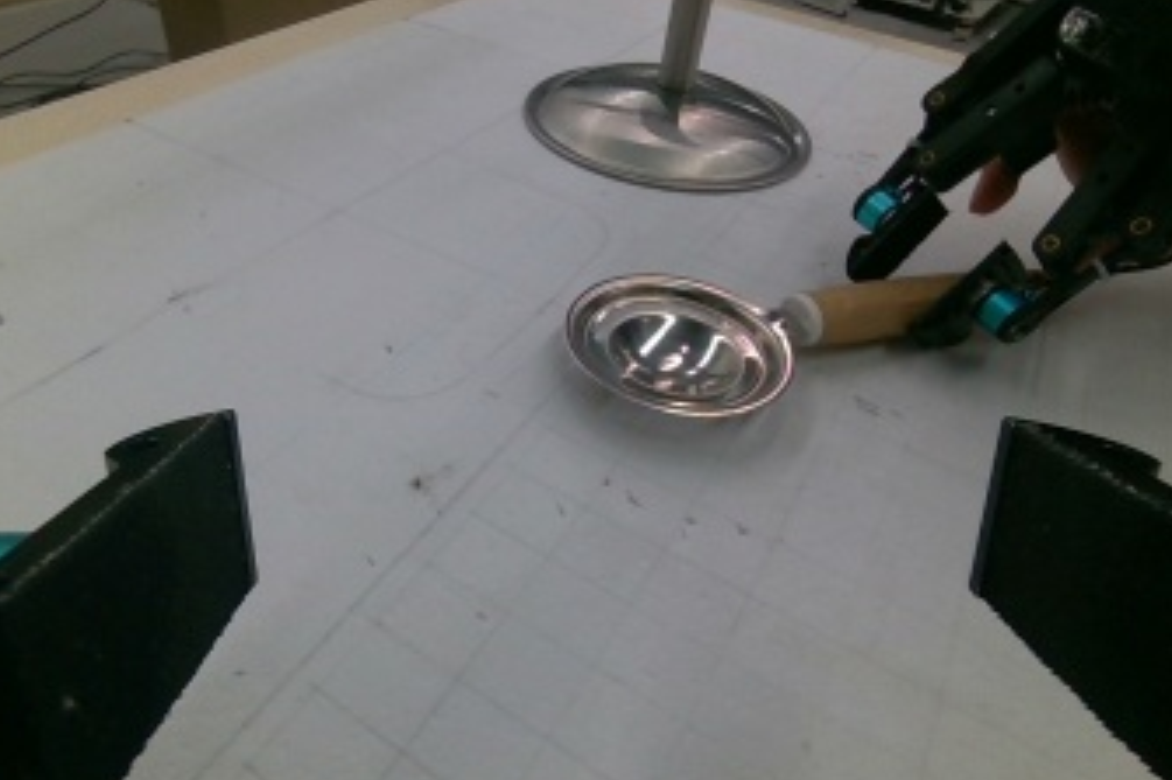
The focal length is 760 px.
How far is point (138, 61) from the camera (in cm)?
188.0
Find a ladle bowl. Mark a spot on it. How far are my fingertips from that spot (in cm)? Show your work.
Where the fingertips would meet: pixel (600, 452), depth ≈ 11.4 cm
Ladle bowl: pixel (680, 341), depth ≈ 25.0 cm
Forward = object depth − fingertip depth = 25.0 − 11.4 = 13.6 cm
Right of the fingertips ≈ 3.8 cm
Down from the fingertips ≈ -2.8 cm
Distance = √(forward² + right² + down²) = √(13.6² + 3.8² + (-2.8)²) = 14.4 cm
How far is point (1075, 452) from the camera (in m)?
0.08
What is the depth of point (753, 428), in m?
0.24
